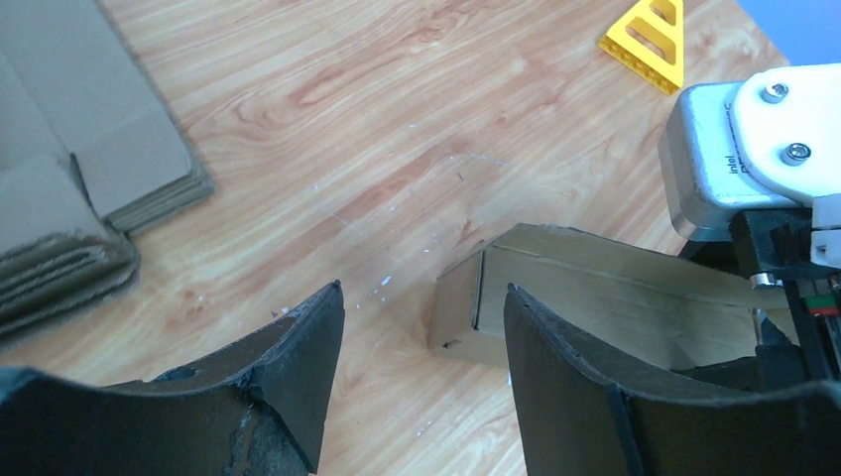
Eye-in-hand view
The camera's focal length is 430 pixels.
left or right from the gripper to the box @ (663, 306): right
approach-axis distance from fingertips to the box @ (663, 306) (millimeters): 42
